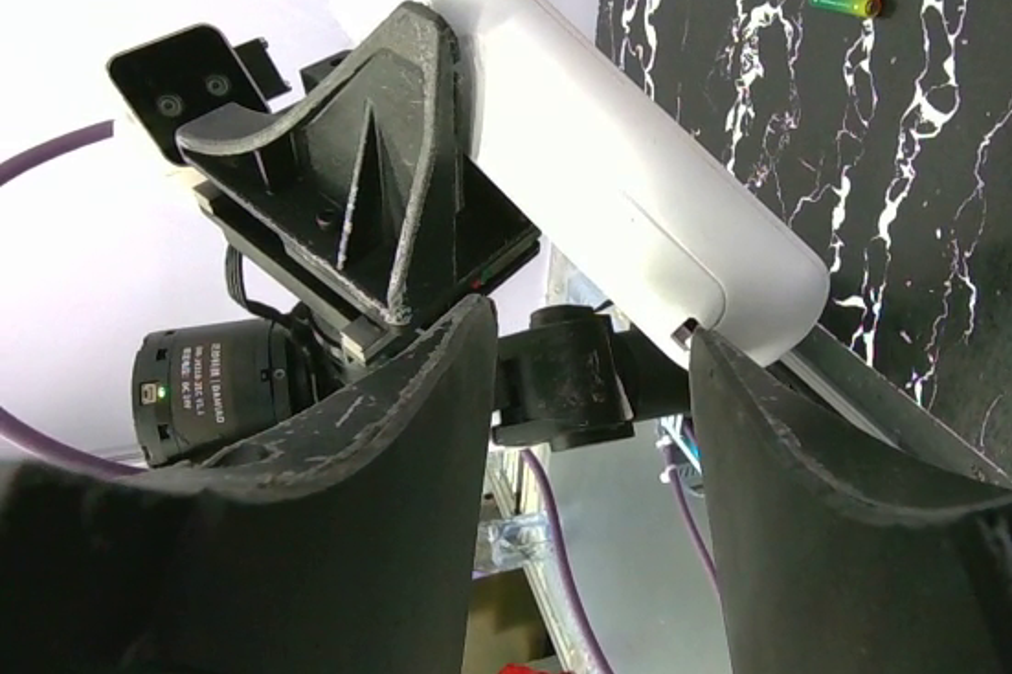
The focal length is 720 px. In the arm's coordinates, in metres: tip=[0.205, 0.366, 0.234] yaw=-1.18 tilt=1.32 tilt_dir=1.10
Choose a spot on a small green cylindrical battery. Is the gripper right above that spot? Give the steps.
Small green cylindrical battery: pixel (854, 4)
Spot straight below the gripper: (669, 343)
Error right in the picture ≈ -0.148 m, after correcting for the viewing angle (in raw pixels, the point is right of the landing spot)
Error up in the picture ≈ 0.132 m
Picture right, in the arm's axes = (cos(yaw), sin(yaw)) = (cos(-1.18), sin(-1.18)) = (0.381, -0.925)
Picture up, in the arm's axes = (-sin(yaw), cos(yaw)) = (0.925, 0.381)
Move = error right · picture right + error up · picture up = -0.148 · (0.381, -0.925) + 0.132 · (0.925, 0.381) = (0.066, 0.187) m
Goal = tip + move = (0.205, 0.366) + (0.066, 0.187) = (0.271, 0.553) m
Distance to move = √(0.066² + 0.187²) = 0.198 m
Lined up (within 0.02 m)? 0.198 ≥ 0.02, so no
